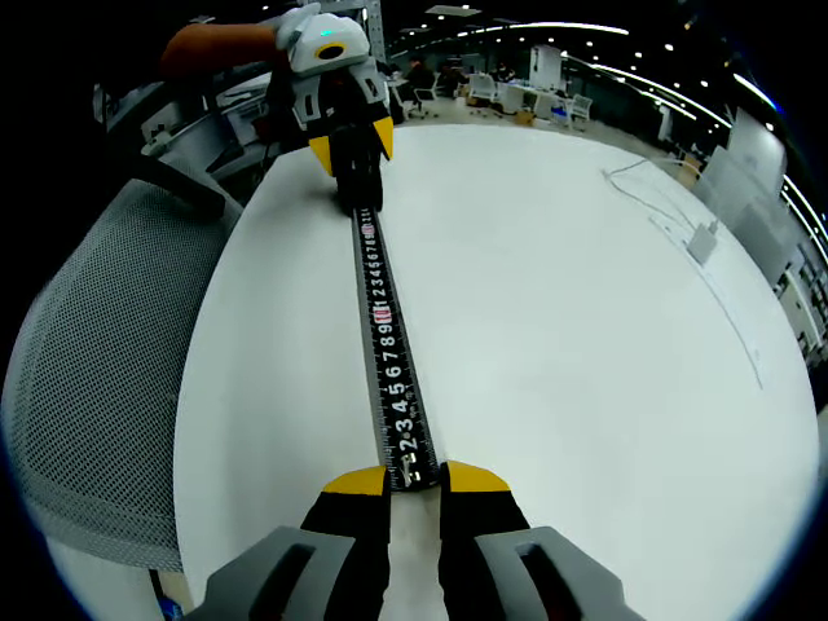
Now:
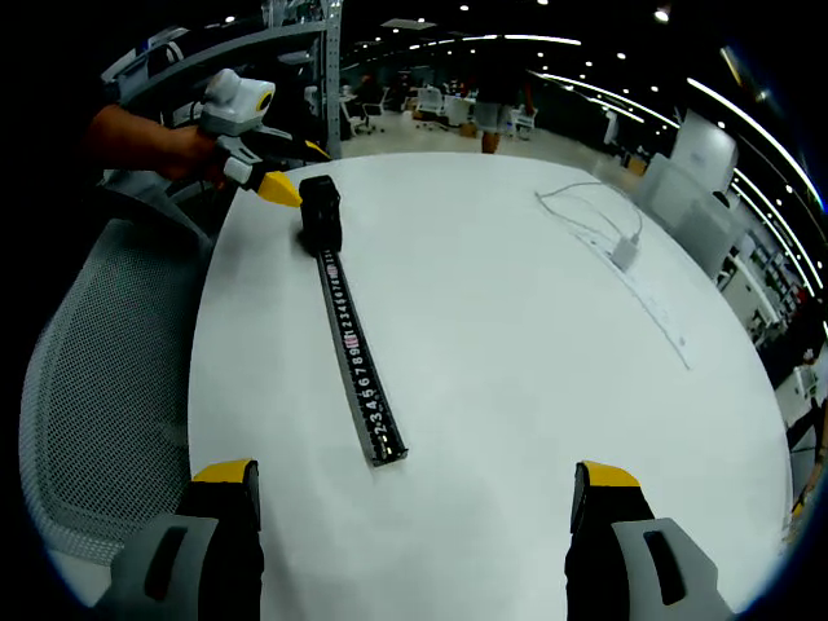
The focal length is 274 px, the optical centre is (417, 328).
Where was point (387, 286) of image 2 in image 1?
[436, 252]
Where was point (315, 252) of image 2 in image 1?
[349, 211]
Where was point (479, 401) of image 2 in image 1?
[548, 410]
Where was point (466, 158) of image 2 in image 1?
[526, 133]
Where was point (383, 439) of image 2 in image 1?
[409, 456]
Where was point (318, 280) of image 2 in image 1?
[351, 242]
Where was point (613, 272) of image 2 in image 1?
[690, 263]
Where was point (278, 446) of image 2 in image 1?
[272, 446]
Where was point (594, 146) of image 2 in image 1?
[649, 142]
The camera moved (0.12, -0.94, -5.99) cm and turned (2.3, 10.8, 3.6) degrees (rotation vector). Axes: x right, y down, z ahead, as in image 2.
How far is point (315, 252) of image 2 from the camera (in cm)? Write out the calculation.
Same point in image 1: (349, 211)
Lens distortion: too large to triangulate
Estimated depth: about 29.8 cm
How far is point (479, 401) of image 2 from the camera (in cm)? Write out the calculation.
Same point in image 1: (548, 410)
Lens distortion: too large to triangulate
Estimated depth: about 20.9 cm
